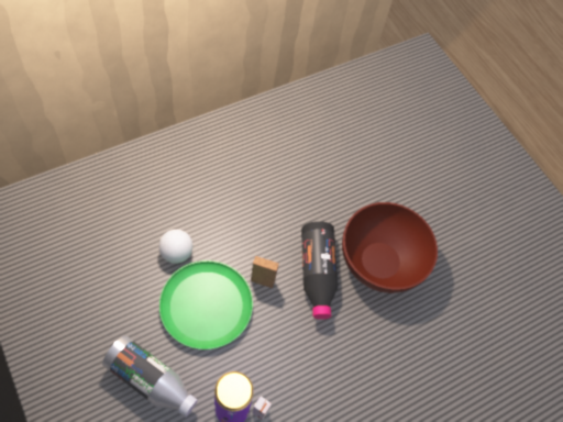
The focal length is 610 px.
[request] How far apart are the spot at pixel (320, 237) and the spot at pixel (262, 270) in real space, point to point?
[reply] ~11.7 cm.
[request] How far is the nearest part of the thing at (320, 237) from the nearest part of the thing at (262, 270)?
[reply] ~4.5 cm.
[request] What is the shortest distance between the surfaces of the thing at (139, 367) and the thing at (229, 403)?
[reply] ~2.6 cm.
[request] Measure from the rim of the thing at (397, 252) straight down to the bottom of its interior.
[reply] ~6.8 cm.
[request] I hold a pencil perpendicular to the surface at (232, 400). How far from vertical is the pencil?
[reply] ~0°.
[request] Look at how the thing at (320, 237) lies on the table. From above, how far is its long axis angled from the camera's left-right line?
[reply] ~89°.
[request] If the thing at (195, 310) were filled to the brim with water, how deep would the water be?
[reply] ~1.2 cm.
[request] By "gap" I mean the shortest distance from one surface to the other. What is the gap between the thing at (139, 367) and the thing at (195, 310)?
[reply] ~4.4 cm.
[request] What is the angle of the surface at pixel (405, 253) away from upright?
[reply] ~55°.
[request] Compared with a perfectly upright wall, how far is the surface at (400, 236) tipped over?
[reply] ~48°.
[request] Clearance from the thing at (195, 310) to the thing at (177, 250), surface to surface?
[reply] ~0.8 cm.
